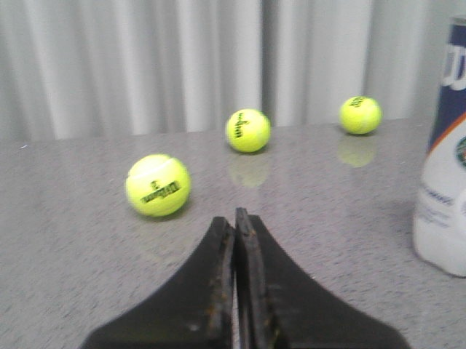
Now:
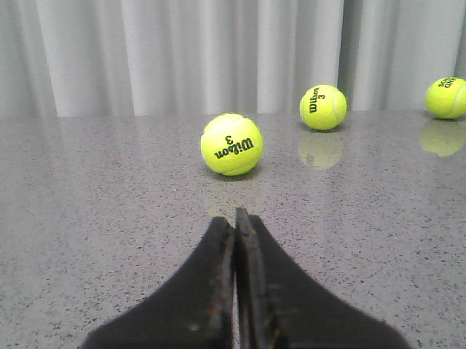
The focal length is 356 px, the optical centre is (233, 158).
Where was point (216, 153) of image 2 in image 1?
[141, 199]
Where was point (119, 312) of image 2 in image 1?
out of view
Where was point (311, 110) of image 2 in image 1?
[236, 136]
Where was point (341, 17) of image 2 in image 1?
[260, 39]
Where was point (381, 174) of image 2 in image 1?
[302, 202]
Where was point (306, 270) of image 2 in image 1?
hidden
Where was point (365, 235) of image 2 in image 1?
hidden
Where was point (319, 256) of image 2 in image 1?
hidden
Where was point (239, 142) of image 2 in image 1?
[165, 186]
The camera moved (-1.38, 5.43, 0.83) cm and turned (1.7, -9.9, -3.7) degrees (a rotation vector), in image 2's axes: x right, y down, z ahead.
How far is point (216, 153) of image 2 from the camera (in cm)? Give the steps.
Same point in image 1: (141, 199)
Lens distortion: small
Corrected for the turn = (141, 199) rotated by (-1.7, 9.9, 3.7) degrees = (201, 204)
Disparity in y = 204 - 153 = 51 px
Pixels from centre = 204 - 158 = 46 px
Depth = (focal length * move down - pixels from centre * move ahead) / disparity = (356 * 5.43 - 46 * 0.83) / 51 = (1933.08 - 38.18) / 51 = 1894.9 / 51 = 37.2 cm
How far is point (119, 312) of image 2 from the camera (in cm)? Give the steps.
Same point in image 1: out of view, so can't triangulate
Depth ~ 21.9 cm
